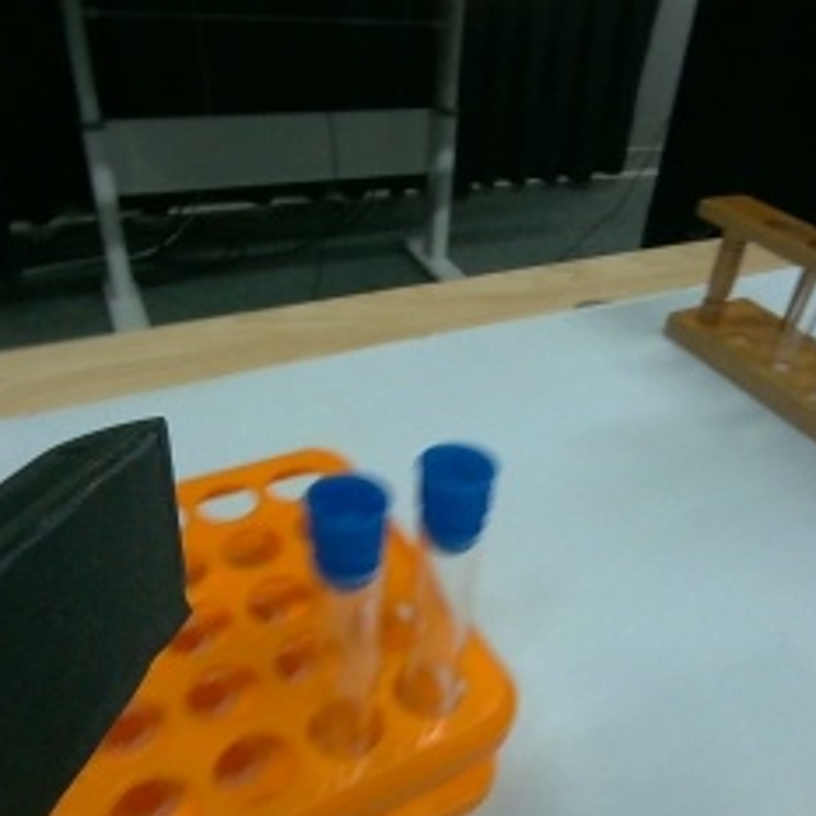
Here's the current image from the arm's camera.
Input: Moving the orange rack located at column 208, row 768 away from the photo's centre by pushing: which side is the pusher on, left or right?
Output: right
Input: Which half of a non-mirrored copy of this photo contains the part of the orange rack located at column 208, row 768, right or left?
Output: left
